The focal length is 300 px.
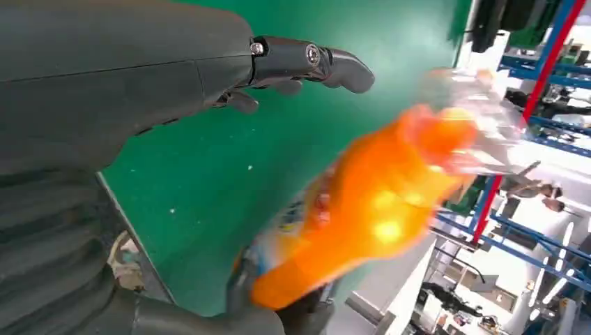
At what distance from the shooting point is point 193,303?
0.348 metres

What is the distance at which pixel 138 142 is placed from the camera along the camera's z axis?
23.7 centimetres

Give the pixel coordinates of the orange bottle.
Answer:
(377, 202)

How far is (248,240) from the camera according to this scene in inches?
15.12

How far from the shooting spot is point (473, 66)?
31.76 inches

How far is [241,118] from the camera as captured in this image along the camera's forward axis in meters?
0.305

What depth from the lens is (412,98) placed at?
593 millimetres

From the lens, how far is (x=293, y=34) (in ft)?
1.030
